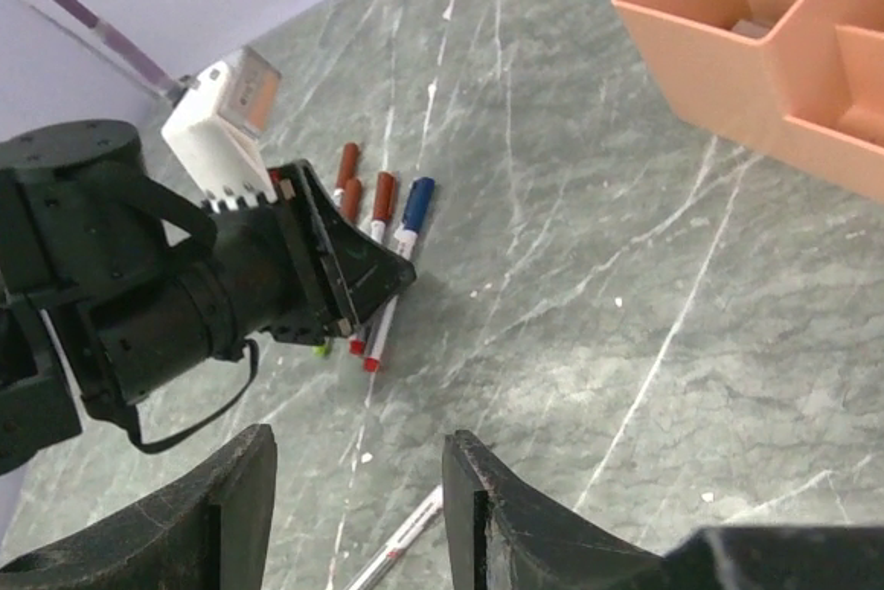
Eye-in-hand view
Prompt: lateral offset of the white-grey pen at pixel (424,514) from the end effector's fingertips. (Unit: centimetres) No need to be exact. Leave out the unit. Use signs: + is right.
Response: 3

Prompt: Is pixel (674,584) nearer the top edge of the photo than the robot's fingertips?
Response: no

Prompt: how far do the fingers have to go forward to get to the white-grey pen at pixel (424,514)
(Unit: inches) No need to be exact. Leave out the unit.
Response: 4

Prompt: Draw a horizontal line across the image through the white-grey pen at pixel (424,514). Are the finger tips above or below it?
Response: above

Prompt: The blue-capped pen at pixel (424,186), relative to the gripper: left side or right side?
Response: right

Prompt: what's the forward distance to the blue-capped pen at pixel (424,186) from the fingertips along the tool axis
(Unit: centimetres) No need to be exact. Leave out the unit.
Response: 30

